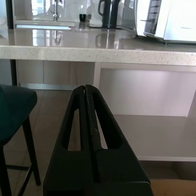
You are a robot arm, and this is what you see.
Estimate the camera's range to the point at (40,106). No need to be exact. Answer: ~2.1 meters.
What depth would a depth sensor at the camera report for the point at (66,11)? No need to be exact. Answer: ~2.7 meters.
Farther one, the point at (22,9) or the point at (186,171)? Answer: The point at (22,9).
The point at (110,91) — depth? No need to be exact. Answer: ~1.0 meters.
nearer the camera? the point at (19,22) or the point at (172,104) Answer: The point at (172,104).
